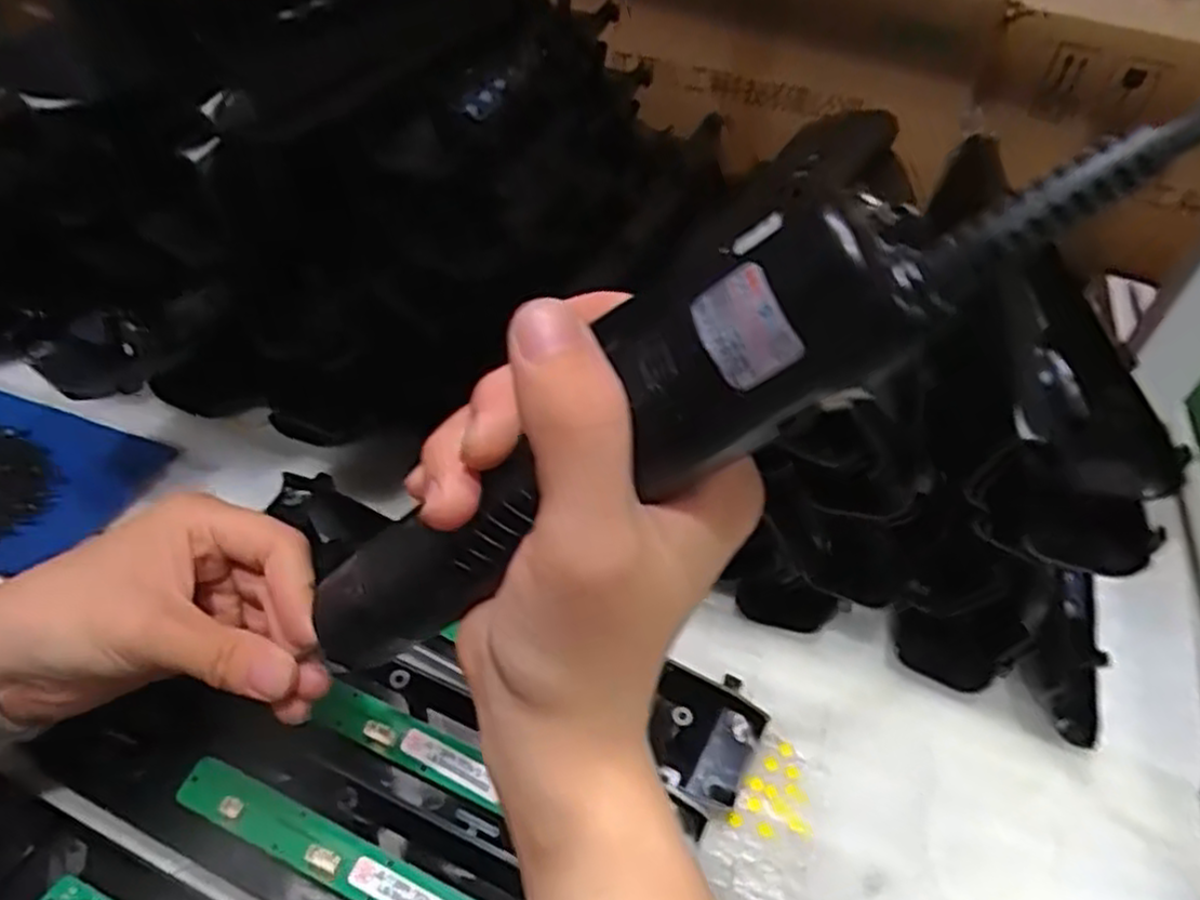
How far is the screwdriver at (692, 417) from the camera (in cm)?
20.0
